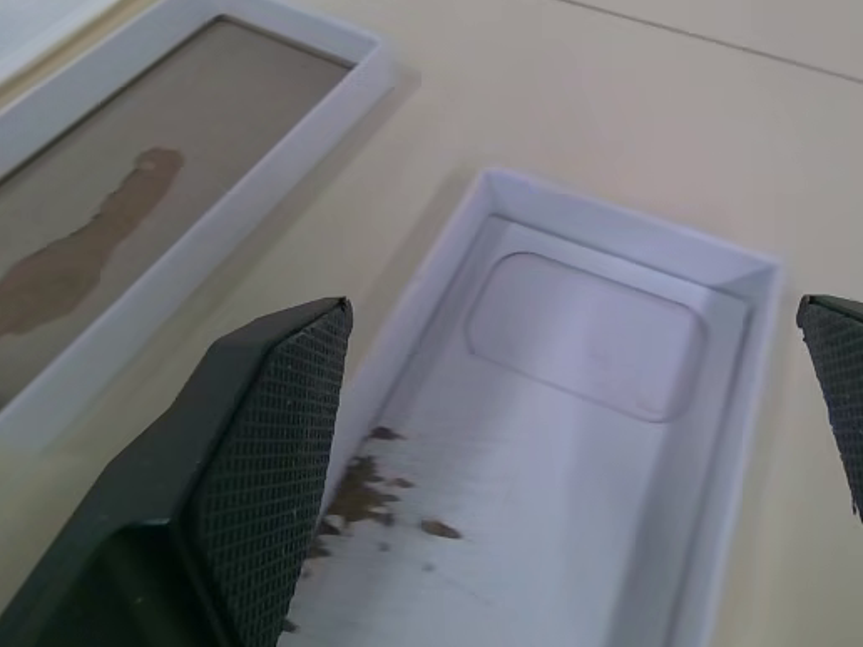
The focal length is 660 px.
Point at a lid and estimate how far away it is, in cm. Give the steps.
Location: (546, 443)
Endpoints: (351, 412), (730, 522)
Apparent size = sqrt((730 - 351)**2 + (522 - 412)**2) = 395 px
True size ~ 9.7 cm
Depth = focal length * true size / apparent size = 660 * 9.7 / 395 = 16.2 cm
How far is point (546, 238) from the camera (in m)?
0.217
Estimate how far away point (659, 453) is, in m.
0.178
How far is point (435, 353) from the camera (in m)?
0.191
